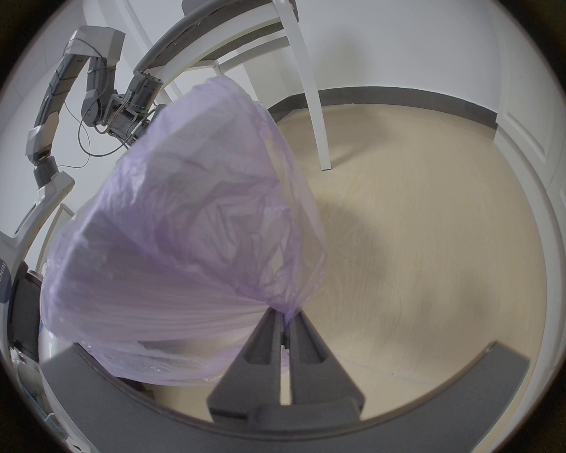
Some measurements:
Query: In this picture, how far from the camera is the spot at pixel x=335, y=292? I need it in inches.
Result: 8.3
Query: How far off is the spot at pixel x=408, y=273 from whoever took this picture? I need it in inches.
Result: 7.2
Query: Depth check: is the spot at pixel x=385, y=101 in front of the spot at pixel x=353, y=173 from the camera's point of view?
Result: no
